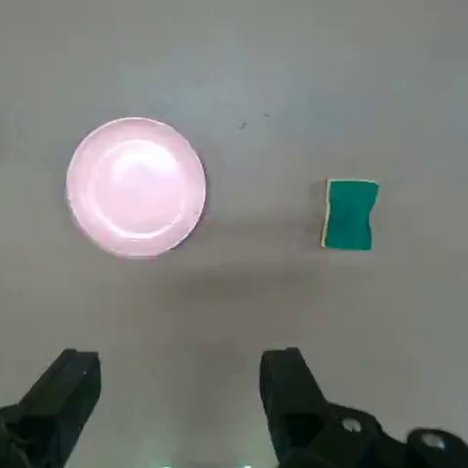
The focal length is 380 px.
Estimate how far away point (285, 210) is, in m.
0.564
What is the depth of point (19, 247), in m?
0.589
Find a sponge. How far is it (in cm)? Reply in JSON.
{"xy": [350, 199], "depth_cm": 54.2}
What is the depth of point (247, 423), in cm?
63.1
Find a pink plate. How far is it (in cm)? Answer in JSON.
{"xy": [136, 173], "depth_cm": 55.7}
